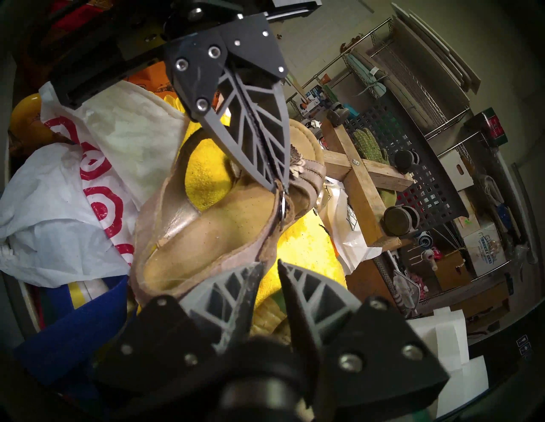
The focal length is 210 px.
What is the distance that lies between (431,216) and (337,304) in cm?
72.2

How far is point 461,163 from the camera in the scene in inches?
57.12

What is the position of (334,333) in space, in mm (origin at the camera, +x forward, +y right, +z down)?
(64, 22, 42)

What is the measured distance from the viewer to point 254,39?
0.10m

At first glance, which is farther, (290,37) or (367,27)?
(290,37)

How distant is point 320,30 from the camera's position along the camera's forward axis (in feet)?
8.01

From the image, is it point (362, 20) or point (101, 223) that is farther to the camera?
point (362, 20)

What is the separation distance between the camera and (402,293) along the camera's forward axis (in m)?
1.46

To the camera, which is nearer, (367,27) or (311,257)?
(311,257)

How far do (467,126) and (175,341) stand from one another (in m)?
2.69

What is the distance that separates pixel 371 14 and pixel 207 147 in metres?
3.27

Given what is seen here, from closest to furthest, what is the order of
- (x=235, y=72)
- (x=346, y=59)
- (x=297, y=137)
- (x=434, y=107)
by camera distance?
(x=235, y=72) → (x=297, y=137) → (x=434, y=107) → (x=346, y=59)

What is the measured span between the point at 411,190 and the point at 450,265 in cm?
156.5

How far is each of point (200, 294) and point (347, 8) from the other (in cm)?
353.2

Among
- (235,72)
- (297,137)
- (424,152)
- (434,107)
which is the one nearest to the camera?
(235,72)

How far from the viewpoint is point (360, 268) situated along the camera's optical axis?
161.4 centimetres

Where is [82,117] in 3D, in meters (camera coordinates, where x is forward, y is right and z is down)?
(0.123, -0.134, -0.063)

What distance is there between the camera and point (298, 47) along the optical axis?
2.62m

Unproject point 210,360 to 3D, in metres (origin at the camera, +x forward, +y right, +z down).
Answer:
(0.050, -0.016, 0.041)

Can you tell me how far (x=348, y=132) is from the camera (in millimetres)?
550

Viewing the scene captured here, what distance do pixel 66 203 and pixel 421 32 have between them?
8.280ft

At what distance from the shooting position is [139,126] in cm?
16.9

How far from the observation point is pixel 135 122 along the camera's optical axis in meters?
0.17
